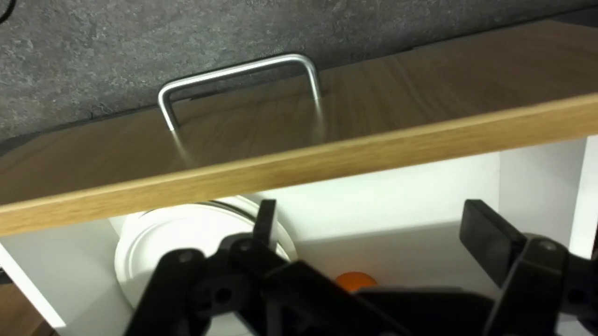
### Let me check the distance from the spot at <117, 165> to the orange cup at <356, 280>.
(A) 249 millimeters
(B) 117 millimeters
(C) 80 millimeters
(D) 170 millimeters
(A) 249 millimeters

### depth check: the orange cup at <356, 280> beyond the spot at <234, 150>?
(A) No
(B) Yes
(B) Yes

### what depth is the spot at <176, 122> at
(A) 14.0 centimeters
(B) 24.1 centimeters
(B) 24.1 centimeters

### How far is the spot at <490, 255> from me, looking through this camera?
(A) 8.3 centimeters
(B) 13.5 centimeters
(B) 13.5 centimeters

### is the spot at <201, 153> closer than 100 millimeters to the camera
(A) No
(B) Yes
(A) No

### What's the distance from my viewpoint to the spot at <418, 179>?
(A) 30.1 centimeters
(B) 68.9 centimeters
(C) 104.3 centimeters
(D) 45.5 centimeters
(A) 30.1 centimeters

